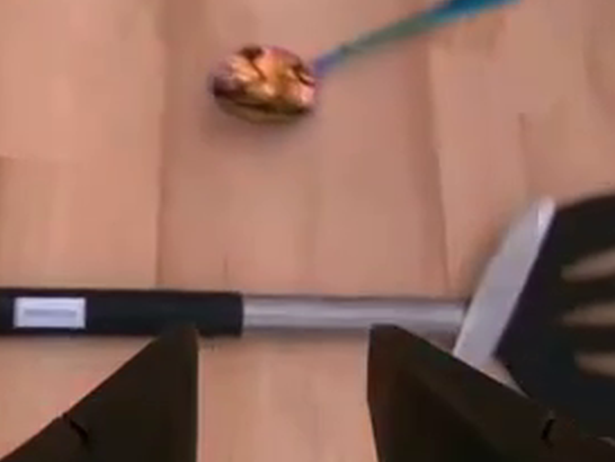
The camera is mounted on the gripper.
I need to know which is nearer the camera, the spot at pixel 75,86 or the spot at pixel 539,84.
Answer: The spot at pixel 75,86
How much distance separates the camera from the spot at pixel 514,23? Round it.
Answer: 42 centimeters
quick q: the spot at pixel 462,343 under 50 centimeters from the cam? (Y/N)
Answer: Y
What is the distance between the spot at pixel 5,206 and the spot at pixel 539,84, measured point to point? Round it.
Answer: 28 centimeters
